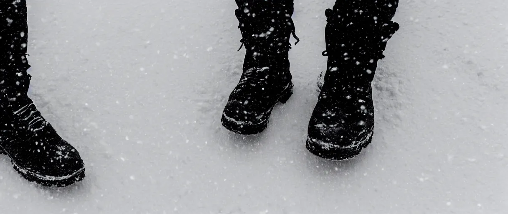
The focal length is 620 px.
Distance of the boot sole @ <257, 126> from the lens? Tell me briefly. 119.4 cm or so.
